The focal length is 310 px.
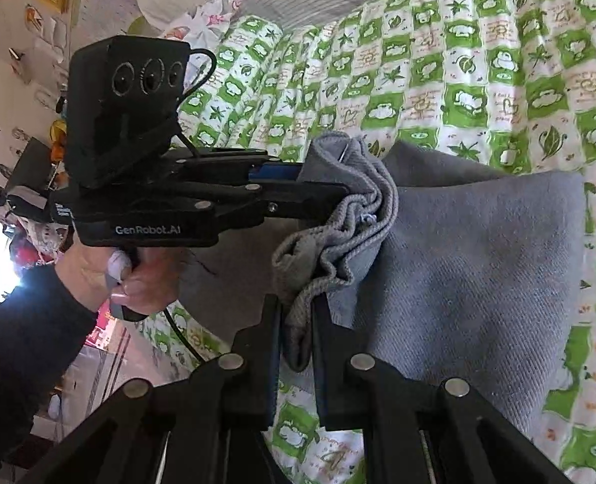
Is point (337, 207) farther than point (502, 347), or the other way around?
point (337, 207)

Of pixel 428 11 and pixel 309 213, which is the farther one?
pixel 428 11

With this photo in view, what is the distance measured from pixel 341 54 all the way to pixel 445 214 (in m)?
0.30

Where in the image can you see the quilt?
(546, 71)

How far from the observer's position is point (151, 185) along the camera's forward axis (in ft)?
0.47

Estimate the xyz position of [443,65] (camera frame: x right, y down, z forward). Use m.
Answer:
(0.134, -0.159, 0.225)

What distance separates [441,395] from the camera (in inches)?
2.56

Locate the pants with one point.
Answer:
[471,256]

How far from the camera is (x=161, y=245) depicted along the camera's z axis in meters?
0.13

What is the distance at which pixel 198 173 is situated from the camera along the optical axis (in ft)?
0.61

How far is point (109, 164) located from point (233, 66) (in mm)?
396

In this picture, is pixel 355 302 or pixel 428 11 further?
pixel 428 11

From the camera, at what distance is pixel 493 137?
190 mm

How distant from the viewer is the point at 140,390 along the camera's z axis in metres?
0.07

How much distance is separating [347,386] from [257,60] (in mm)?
523

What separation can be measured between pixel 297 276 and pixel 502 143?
18.9 centimetres

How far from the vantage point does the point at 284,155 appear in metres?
0.34

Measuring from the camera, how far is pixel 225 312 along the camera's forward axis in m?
0.26

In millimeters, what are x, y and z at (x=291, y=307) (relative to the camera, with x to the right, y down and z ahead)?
(-2, 24, 111)
